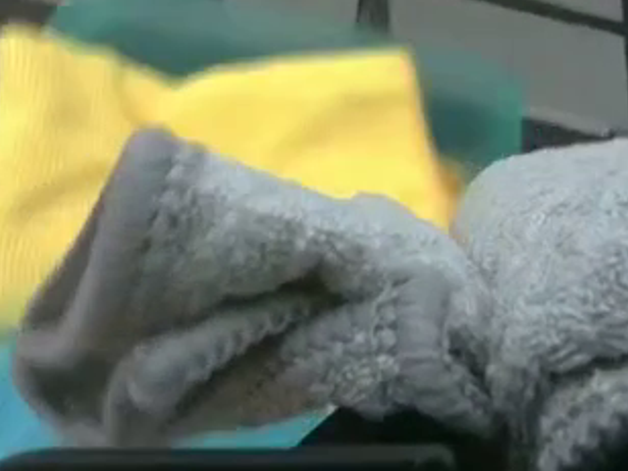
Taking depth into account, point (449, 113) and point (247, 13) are 9.4 cm apart.
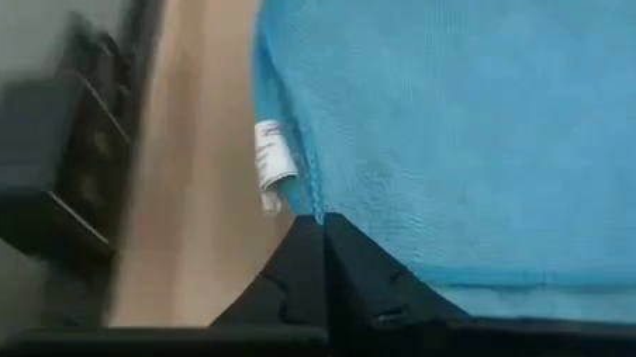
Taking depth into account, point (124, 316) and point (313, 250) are 9.3 cm apart.
